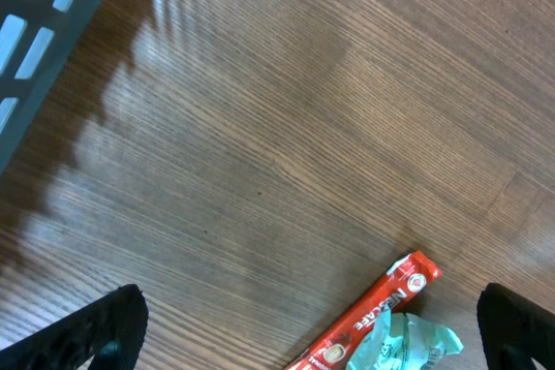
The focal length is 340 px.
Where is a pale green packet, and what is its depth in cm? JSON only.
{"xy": [406, 344], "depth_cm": 22.3}
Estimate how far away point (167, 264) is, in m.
0.23
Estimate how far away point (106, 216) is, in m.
0.22
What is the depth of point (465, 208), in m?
0.26
